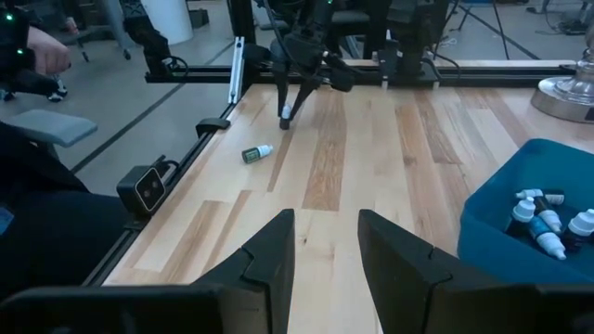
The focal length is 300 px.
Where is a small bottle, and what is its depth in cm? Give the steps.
Position in the image: (252, 154)
Endpoints: (242, 158), (272, 148)
Size in pixels = √((272 - 242)² + (158 - 148)²) = 32 px
Physical size ≈ 5.0 cm
Distance from the camera = focal length · physical size / size in pixels = 300 · 5.0 / 32 = 46.9 cm
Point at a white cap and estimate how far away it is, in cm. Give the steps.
Position in the image: (522, 212)
Endpoints: (517, 219), (533, 201)
Size in pixels = √((533 - 517)² + (219 - 201)²) = 24 px
Physical size ≈ 2.4 cm
Distance from the camera = focal length · physical size / size in pixels = 300 · 2.4 / 24 = 30.0 cm
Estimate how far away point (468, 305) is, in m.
0.048
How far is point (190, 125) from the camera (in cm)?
230.1
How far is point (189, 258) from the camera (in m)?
0.328
